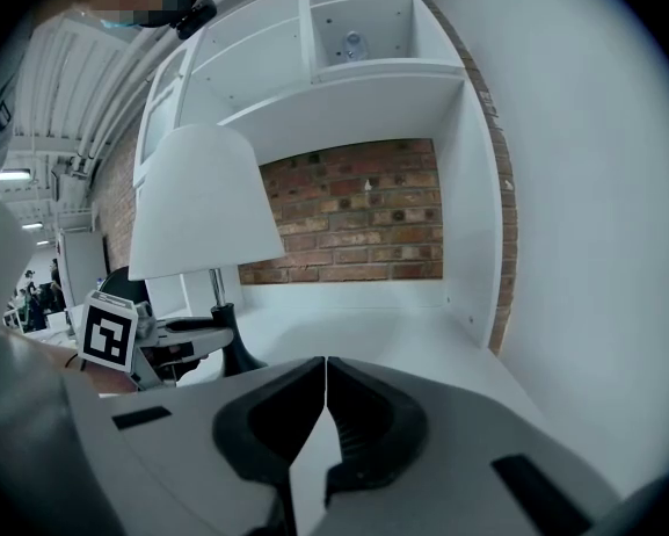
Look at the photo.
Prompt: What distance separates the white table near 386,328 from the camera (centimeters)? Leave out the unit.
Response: 39.5

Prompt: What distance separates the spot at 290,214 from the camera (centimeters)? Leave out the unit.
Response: 60.5

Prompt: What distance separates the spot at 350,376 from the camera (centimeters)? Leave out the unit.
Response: 7.9

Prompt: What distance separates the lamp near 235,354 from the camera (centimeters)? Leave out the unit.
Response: 22.1

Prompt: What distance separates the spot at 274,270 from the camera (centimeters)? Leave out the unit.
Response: 65.7

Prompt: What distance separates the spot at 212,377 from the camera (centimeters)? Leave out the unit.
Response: 24.5

